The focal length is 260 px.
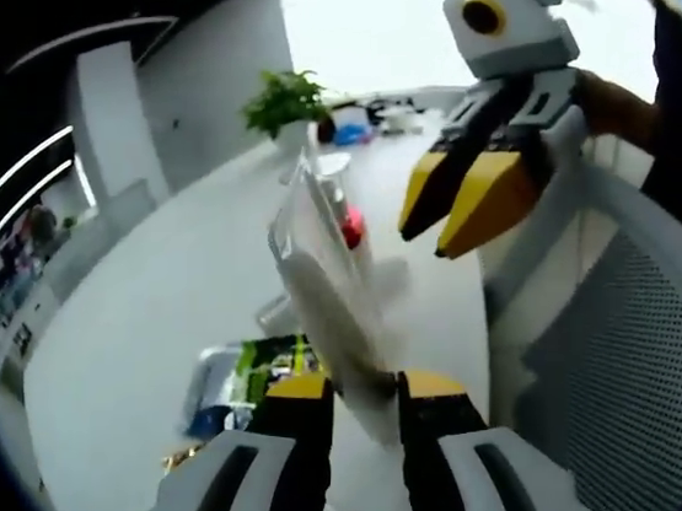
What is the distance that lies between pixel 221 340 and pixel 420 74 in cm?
228.6

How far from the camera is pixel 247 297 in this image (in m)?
0.323

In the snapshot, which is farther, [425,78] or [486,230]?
[425,78]

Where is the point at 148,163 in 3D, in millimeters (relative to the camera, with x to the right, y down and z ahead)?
(-2035, -961, 2060)

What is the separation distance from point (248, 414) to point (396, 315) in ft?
0.560

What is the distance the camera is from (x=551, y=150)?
0.073 m

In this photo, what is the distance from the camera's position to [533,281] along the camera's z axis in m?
0.198

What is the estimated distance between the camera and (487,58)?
10.5cm

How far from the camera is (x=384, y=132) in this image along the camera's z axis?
90.7 centimetres

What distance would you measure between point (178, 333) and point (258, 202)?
1.272 ft

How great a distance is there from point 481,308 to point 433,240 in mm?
131

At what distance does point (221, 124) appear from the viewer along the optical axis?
2.330 meters

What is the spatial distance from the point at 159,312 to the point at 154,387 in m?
0.149

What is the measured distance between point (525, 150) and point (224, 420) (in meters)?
0.280

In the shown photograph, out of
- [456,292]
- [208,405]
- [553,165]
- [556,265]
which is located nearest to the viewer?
[553,165]

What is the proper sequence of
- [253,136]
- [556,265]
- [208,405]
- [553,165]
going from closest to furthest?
[553,165] → [556,265] → [208,405] → [253,136]

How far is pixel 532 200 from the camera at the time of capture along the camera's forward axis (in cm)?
8.1

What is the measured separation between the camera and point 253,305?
309mm

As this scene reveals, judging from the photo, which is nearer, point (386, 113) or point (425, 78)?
point (386, 113)

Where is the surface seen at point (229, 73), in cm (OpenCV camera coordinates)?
(-114.5, -181.7, 196.3)

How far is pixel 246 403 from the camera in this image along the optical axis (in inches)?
7.76

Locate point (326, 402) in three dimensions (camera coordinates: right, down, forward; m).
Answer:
(-0.006, 0.054, 0.085)

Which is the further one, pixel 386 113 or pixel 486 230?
pixel 386 113
